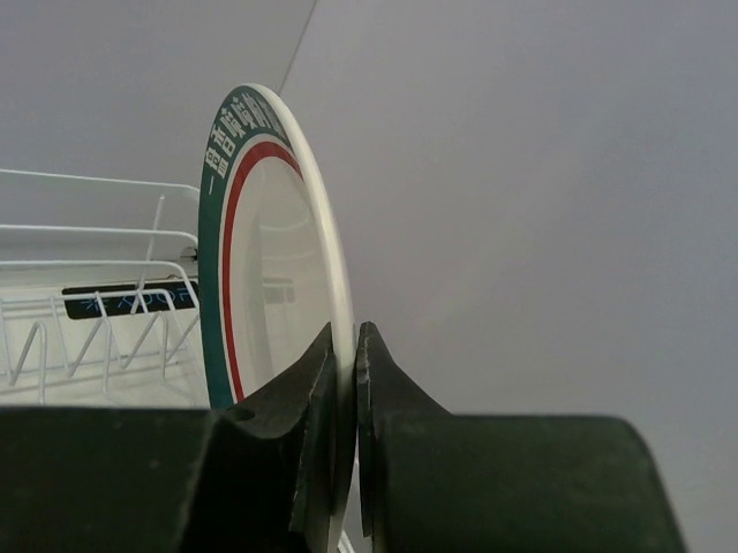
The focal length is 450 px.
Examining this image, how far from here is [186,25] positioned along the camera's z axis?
0.317m

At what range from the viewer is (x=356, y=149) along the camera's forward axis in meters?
0.332

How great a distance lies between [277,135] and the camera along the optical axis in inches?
6.50

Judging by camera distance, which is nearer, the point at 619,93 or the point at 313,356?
the point at 313,356

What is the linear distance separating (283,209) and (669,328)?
0.180m

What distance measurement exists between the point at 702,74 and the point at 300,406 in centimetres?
21.7

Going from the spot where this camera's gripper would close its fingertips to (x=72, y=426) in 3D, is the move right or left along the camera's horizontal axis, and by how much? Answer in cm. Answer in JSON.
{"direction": "left", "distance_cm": 1.6}

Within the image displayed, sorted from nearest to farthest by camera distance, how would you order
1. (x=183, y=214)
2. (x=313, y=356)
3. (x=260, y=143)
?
(x=313, y=356) → (x=260, y=143) → (x=183, y=214)

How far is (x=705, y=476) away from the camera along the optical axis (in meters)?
0.198

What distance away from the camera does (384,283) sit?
0.320 metres

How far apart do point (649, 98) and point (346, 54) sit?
213 millimetres

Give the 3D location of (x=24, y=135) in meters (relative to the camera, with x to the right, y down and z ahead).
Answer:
(-0.243, -0.104, 0.315)

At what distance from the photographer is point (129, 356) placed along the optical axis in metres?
0.335

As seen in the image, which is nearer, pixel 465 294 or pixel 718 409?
pixel 718 409

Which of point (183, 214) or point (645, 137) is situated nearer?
point (645, 137)

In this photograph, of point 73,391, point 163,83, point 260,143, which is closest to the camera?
point 260,143

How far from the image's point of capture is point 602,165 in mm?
216

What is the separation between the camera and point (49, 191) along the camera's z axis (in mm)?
350

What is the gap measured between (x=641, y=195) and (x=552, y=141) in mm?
52

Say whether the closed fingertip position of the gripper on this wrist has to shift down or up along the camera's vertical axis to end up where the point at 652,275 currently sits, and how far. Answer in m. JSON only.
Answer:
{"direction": "up", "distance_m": 0.020}

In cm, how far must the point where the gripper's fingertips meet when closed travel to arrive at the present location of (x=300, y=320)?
4.7

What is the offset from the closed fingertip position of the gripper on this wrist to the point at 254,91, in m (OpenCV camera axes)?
(-0.035, -0.085, 0.011)

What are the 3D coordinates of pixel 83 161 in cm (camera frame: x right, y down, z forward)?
(-22.3, -9.5, 34.9)

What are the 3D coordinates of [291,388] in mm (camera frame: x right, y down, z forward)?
(-16, 21, 89)

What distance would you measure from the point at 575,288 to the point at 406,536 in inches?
8.83

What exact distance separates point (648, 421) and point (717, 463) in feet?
0.096

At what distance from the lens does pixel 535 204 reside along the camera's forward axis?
239mm
